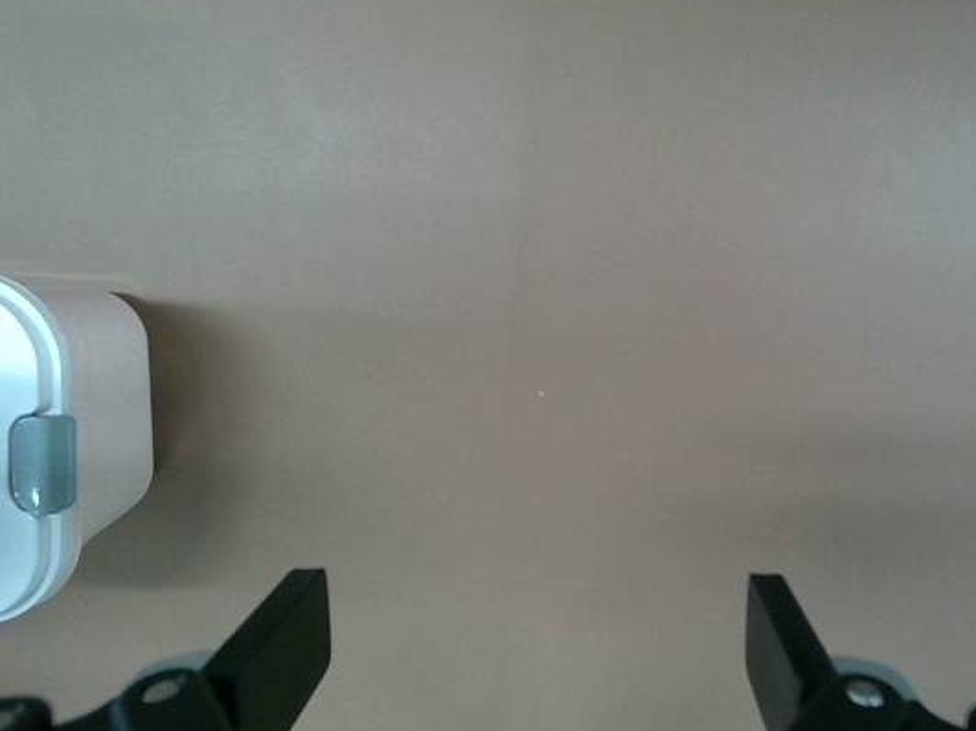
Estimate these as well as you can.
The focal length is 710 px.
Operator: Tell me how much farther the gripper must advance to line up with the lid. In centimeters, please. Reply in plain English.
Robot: Estimated 28.9cm.
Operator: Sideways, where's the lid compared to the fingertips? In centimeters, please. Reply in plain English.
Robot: Around 34.2cm to the left.
